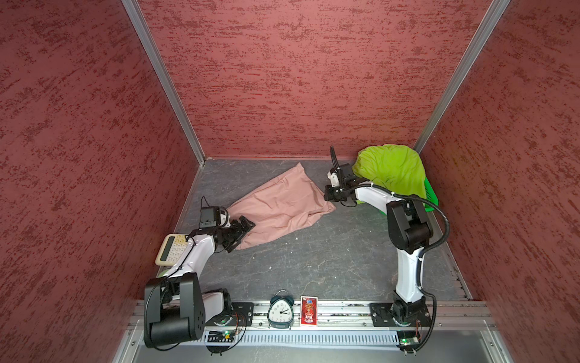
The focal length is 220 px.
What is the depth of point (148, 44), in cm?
79.3
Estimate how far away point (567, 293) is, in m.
0.546
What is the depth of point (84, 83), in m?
0.576
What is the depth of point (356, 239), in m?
0.940
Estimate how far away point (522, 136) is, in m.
0.659
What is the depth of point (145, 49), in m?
0.804
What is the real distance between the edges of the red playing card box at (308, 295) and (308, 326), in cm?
9.3
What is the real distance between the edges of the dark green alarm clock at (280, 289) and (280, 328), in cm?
11.8
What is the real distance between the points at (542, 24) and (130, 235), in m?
1.396
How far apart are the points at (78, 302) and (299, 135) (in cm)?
97.6
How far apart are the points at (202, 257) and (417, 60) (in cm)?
101.8
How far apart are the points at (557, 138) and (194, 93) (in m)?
1.231
